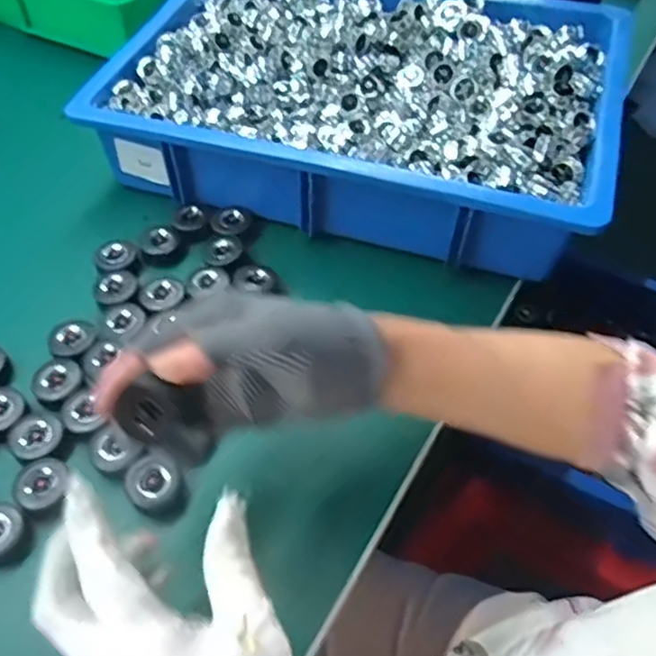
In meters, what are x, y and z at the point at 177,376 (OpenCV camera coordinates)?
(-0.075, 0.024, 0.309)

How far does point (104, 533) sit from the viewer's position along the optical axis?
269 mm

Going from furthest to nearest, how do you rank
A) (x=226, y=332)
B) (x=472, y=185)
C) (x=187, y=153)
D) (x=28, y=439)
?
(x=187, y=153)
(x=472, y=185)
(x=28, y=439)
(x=226, y=332)

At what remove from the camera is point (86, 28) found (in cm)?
71.6

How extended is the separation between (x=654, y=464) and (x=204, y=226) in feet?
1.275

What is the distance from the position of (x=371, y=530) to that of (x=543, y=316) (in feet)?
1.532

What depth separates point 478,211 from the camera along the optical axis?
1.552 ft

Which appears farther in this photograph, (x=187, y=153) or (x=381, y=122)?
(x=381, y=122)

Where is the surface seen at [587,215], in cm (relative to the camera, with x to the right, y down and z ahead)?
(17.8, -7.7, 45.7)

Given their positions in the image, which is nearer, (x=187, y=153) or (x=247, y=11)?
(x=187, y=153)

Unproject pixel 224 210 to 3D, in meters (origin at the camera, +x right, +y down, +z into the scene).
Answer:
(-0.094, -0.105, 0.564)

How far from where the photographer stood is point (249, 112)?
58.0 cm

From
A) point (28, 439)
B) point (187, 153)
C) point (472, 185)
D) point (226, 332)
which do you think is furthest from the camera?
point (187, 153)

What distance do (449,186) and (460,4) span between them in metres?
0.236

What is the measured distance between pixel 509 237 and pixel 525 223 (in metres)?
0.024

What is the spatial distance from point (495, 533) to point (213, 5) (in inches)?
25.60

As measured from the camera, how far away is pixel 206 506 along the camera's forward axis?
434 mm

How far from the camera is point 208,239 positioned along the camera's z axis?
1.789ft

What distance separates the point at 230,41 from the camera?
23.87 inches

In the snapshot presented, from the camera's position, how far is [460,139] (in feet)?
1.775

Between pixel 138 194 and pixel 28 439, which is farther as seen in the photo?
pixel 138 194

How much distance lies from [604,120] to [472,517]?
43.6 centimetres

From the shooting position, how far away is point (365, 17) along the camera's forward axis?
0.614 meters
